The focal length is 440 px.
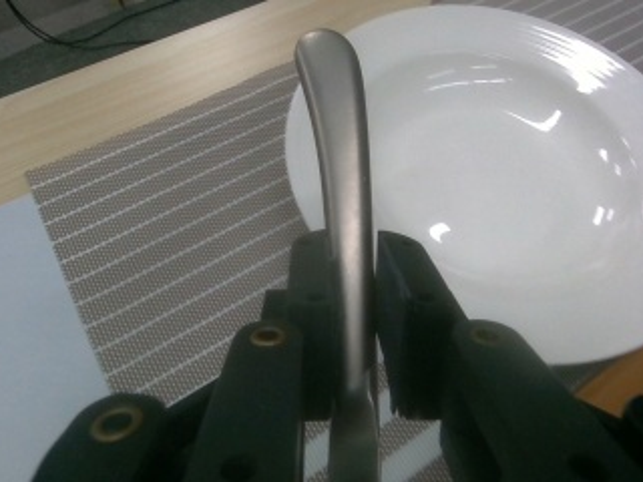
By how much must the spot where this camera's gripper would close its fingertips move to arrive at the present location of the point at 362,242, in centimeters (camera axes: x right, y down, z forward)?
(0.2, -0.7, -1.7)

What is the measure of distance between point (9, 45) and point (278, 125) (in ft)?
3.966

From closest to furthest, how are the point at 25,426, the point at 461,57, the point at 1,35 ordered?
the point at 25,426 < the point at 461,57 < the point at 1,35

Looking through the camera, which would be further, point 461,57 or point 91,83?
point 91,83

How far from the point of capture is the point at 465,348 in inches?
2.70

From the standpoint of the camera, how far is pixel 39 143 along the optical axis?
264mm

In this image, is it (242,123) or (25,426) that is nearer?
(25,426)

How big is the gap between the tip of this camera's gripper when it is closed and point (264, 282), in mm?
107

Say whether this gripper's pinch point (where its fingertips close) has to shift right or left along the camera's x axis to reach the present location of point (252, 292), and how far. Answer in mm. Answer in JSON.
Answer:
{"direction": "left", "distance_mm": 41}

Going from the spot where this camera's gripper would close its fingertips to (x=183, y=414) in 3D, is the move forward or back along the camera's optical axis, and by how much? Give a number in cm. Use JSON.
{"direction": "back", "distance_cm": 4.8}

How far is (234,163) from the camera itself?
0.795 feet

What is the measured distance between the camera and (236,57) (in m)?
0.304

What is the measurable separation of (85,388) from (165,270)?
0.062 metres

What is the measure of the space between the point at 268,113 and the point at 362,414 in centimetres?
20.7

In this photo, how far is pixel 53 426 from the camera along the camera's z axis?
0.586ft

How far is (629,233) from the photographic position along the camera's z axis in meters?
0.213

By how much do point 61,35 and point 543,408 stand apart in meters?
1.385

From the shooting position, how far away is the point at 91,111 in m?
0.278

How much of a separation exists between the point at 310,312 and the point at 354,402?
0.95 inches

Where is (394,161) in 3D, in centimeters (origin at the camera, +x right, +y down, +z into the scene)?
(4.0, -4.3, 23.8)

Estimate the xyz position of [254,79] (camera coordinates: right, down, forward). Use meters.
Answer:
(-0.042, -0.100, 0.269)

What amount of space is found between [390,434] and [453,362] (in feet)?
0.433

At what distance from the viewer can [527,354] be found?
6.7 centimetres

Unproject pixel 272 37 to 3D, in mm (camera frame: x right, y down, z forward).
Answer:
(-36, -147, 313)

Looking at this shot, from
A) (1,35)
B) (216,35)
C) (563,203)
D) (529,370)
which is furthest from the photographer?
(1,35)

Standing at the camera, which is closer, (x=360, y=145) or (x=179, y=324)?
(x=360, y=145)

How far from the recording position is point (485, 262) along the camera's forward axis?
0.218 meters
